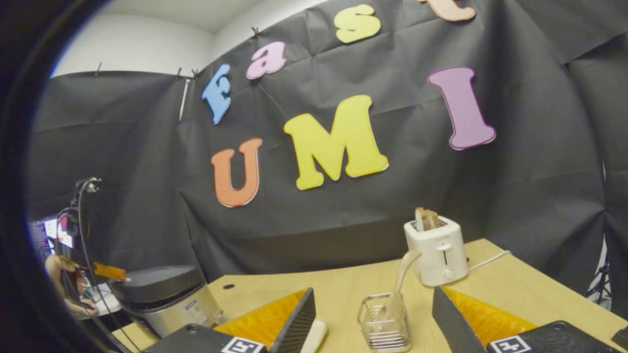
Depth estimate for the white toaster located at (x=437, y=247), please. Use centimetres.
46.8 cm
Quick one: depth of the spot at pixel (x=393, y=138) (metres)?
0.747 m
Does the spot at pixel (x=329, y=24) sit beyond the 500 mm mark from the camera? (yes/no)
Yes
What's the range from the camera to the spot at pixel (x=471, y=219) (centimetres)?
64.3 cm
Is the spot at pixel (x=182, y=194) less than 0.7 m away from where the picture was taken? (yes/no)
No
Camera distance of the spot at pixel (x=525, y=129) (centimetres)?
53.3 cm
